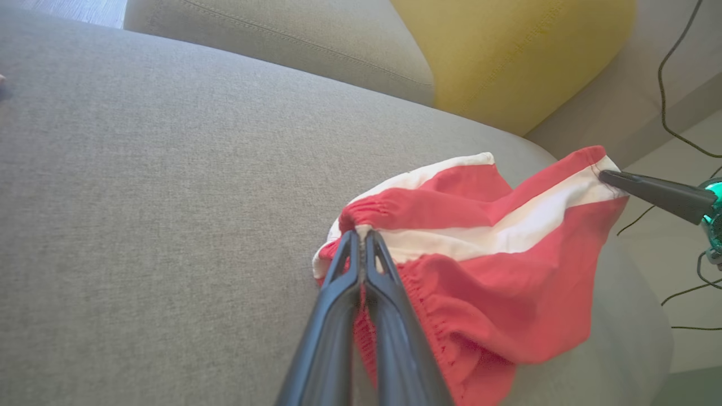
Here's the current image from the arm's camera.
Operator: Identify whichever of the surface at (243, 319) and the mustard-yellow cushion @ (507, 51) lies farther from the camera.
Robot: the mustard-yellow cushion @ (507, 51)
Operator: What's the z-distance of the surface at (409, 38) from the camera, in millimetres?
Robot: 678 millimetres
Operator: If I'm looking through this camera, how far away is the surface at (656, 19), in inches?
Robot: 21.2 inches
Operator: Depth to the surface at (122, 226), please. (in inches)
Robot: 5.5 inches
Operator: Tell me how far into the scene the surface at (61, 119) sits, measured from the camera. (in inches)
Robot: 6.1 inches
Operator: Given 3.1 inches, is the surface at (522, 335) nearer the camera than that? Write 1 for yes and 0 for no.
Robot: 0
